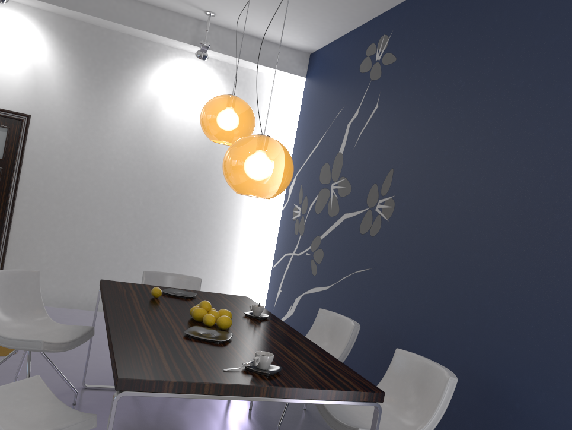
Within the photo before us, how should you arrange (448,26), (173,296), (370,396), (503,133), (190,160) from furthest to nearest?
1. (190,160)
2. (448,26)
3. (173,296)
4. (503,133)
5. (370,396)

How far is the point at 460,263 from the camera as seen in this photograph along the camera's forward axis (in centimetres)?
339

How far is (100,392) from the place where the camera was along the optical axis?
373 centimetres

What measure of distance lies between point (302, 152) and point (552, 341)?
398 centimetres

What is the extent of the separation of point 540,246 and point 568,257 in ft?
0.59

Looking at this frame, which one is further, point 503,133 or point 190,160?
point 190,160

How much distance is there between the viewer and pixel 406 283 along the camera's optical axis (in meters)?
3.89

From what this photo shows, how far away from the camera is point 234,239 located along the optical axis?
6.63 m

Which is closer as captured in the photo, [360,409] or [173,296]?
[360,409]

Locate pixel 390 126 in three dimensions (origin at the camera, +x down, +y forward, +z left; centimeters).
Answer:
(-75, 447, -89)

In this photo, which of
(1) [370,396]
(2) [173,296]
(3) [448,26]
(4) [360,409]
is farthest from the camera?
(3) [448,26]

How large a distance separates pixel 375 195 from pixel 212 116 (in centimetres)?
181

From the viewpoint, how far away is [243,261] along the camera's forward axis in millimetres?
6691

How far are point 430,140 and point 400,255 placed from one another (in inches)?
35.0

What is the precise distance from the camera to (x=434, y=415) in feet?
8.73

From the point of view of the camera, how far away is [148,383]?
191cm

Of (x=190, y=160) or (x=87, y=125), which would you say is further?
(x=190, y=160)

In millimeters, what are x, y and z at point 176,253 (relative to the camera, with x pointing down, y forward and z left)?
(464, 6377, 1331)

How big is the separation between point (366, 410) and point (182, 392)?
4.51ft

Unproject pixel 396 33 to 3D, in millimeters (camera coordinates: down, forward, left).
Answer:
(-1593, 4638, -975)

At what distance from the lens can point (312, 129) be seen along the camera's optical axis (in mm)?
6062

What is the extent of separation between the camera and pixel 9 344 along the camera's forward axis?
9.93ft

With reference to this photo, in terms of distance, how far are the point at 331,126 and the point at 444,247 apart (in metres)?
2.41
